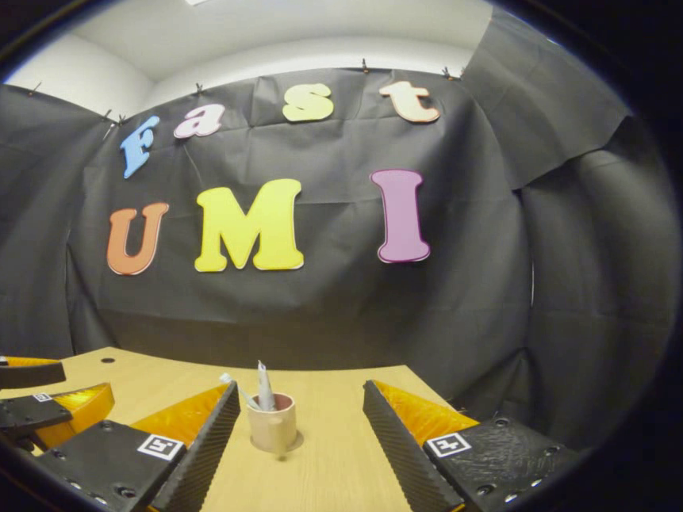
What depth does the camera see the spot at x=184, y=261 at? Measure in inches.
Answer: It's 28.6 in away.
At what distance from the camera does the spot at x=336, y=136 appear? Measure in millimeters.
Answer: The spot at x=336, y=136 sits about 812 mm away.
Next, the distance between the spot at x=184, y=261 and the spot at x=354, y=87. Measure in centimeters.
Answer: I'd say 104.3 cm.
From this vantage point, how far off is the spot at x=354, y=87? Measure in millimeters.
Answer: Somewhere near 872 mm.
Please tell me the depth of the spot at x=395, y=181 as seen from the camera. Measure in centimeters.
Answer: I'd say 72.2 cm.
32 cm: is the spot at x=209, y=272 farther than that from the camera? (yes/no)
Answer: Yes
